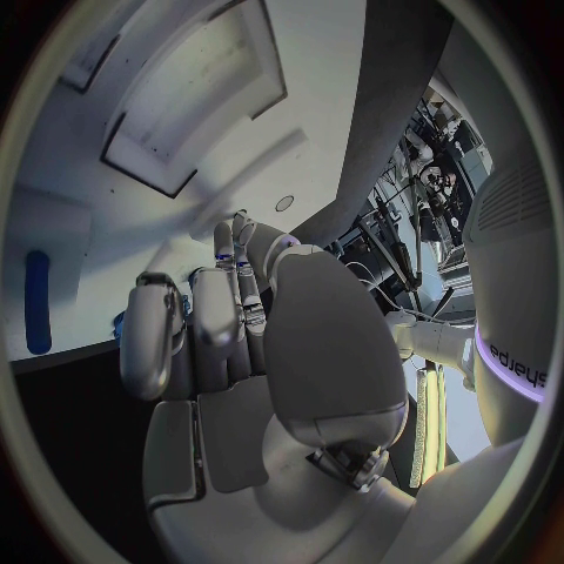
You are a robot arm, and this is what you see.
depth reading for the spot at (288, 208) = 17.8 cm.
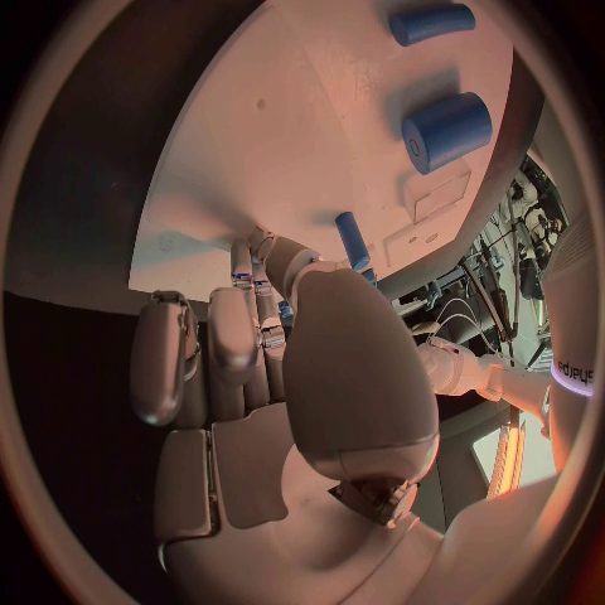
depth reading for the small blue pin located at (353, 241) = 12.3 cm.
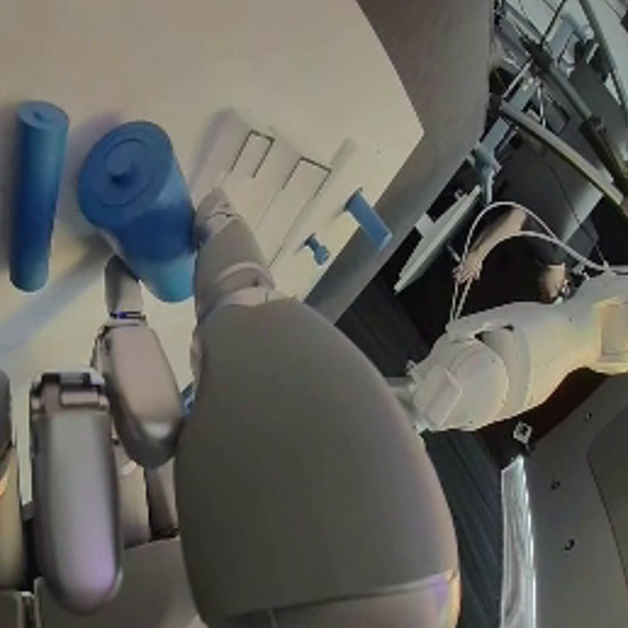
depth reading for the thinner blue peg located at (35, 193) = 6.8 cm.
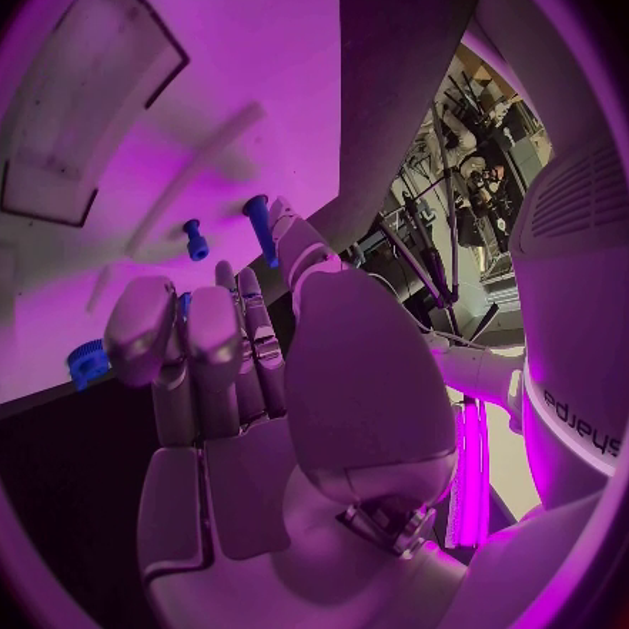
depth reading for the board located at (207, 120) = 6.1 cm.
